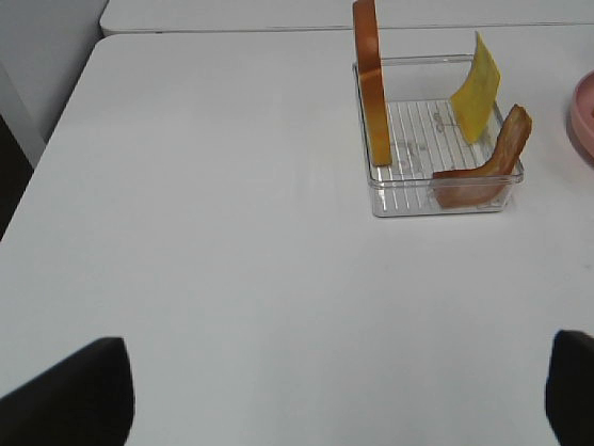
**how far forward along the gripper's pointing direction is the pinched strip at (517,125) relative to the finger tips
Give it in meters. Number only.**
0.357

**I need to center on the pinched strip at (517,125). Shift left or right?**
right

